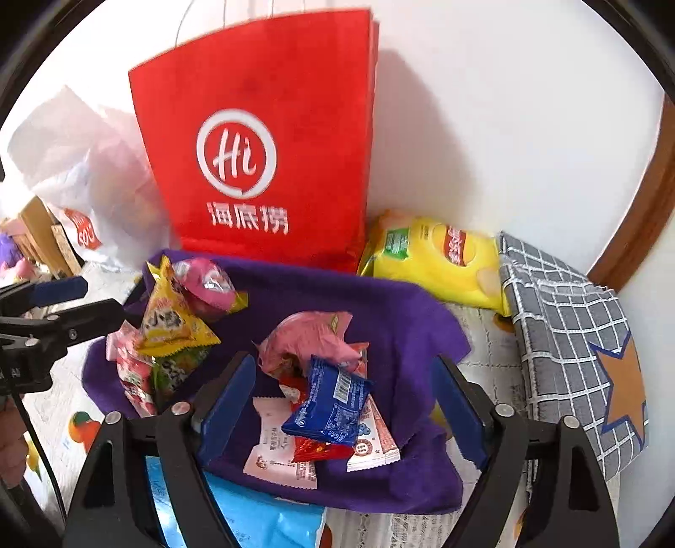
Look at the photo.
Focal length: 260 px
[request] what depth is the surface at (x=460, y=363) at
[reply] 23.3 centimetres
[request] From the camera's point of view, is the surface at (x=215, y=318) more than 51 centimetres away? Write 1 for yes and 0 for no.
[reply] 0
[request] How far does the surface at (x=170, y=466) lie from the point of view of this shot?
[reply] 4.3 centimetres
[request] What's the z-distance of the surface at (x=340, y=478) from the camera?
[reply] 15.9 centimetres
